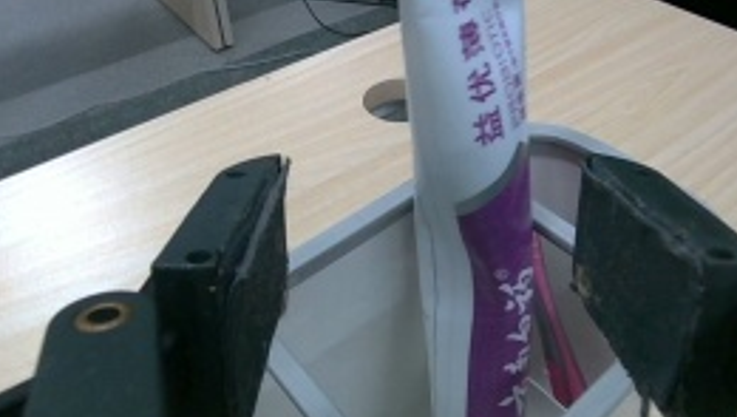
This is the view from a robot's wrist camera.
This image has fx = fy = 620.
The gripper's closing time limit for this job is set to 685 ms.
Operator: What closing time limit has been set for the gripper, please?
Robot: 685 ms.
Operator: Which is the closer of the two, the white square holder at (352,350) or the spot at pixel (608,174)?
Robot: the spot at pixel (608,174)
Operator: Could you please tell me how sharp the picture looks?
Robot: The picture is somewhat soft and grainy, though the main objects are still easy to make out.
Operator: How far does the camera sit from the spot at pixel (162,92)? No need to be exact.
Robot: about 159 centimetres
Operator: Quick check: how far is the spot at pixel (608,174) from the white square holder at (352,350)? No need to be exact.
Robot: about 11 centimetres
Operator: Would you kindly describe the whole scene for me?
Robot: A white and purple package with Chinese lettering stands upright in a light-coloured open container on a light wood-grain table. A thin pinkish-red object is also in the container. Black gripper fingers appear on both sides, and a grey area of floor is visible in the upper left.
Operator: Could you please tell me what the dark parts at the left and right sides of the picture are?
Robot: The black fingers of the gripper.
